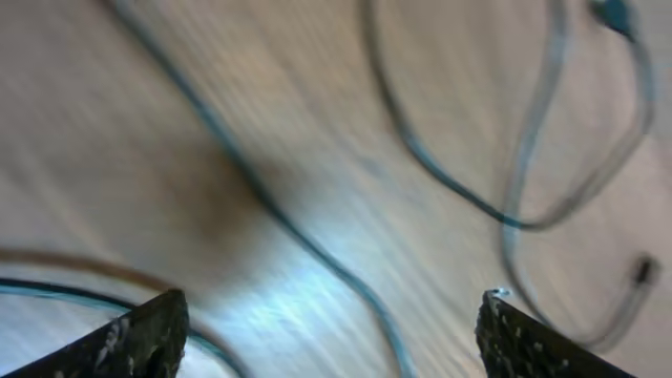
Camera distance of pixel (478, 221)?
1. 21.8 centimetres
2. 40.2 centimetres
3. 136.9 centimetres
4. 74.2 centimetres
1
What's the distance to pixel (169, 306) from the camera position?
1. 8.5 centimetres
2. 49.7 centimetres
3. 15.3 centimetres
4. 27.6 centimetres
1
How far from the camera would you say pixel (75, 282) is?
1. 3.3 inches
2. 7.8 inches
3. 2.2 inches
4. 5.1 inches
4
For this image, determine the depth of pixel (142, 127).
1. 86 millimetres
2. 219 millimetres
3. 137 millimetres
3
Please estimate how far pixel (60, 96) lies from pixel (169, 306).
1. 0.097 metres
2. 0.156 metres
1
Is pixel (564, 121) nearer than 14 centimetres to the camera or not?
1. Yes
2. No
2
